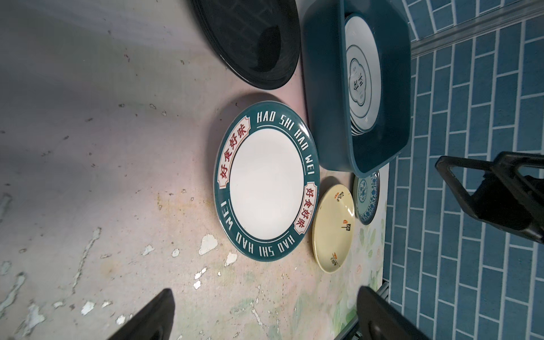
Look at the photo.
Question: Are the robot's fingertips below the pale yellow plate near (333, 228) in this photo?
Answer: yes

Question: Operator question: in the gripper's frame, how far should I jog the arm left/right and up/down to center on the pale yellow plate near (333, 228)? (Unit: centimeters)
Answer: 13.8 centimeters right / 14.9 centimeters down

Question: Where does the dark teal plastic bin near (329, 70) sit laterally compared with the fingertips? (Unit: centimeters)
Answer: 8.6 centimeters right

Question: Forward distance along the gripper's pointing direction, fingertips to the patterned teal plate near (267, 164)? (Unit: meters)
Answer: 0.168 meters

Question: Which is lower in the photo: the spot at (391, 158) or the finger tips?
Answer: the finger tips

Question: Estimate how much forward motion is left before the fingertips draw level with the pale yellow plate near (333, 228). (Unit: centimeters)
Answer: 23.6 centimeters

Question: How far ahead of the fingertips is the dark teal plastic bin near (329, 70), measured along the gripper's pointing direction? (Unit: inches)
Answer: 8.4 inches

